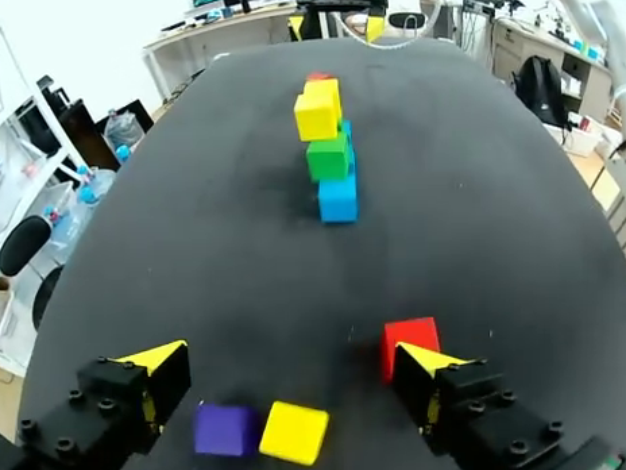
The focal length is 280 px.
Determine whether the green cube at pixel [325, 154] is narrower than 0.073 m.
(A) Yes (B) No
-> A
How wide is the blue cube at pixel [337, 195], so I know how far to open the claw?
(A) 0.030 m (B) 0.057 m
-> A
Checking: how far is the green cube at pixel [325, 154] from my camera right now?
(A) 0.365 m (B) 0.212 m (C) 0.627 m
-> B
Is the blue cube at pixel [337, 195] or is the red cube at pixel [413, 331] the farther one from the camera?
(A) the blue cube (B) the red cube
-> A
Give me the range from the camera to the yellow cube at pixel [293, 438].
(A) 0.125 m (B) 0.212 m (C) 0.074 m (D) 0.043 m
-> A
